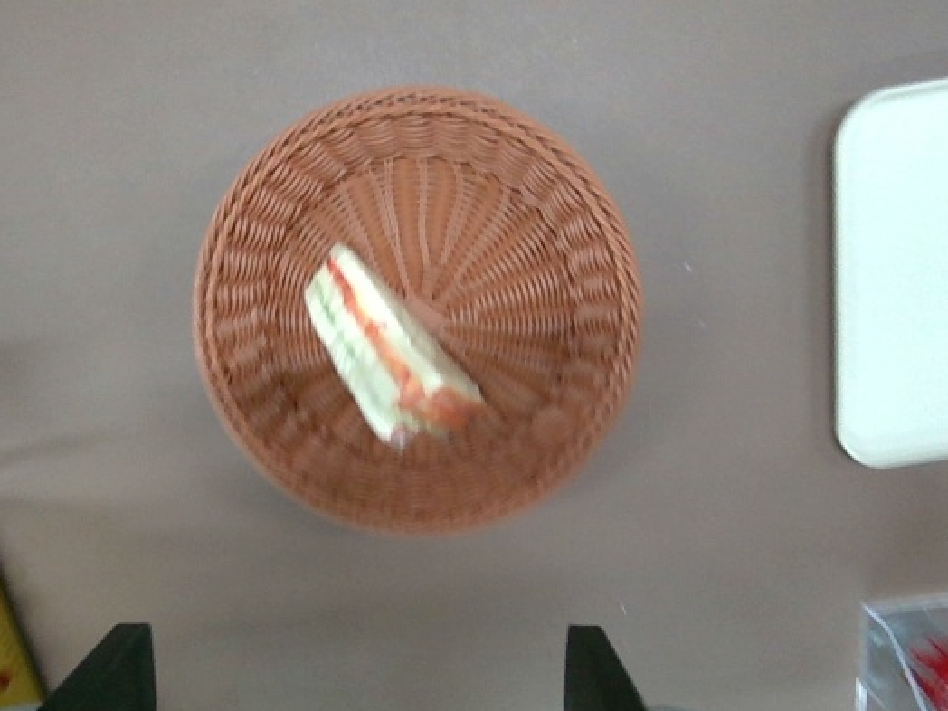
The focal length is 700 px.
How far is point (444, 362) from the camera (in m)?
0.444
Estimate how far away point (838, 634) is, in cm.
57.4
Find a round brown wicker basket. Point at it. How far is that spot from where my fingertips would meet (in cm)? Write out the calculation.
Where the fingertips would meet: at (365, 635), depth ≈ 16.3 cm
Round brown wicker basket: at (467, 203), depth ≈ 47.6 cm
Ahead = object depth - fingertip depth = 47.6 - 16.3 = 31.3 cm
Right of the fingertips ≈ 4.6 cm
Down from the fingertips ≈ -19.3 cm
Straight-line distance = √(ahead² + right² + down²) = √(31.3² + 4.6² + (-19.3)²) = 37.1 cm
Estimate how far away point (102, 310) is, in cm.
51.2
